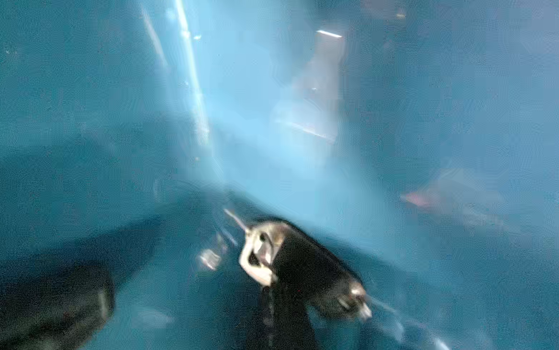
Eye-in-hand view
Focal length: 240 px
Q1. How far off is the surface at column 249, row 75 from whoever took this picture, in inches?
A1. 2.5 inches

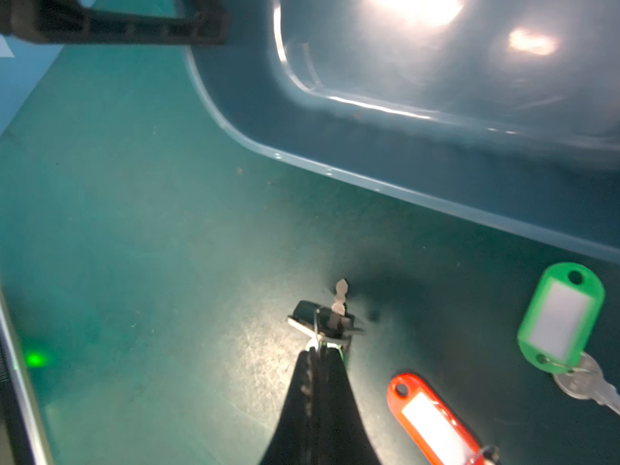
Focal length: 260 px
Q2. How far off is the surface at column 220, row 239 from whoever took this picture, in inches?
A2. 7.6 inches

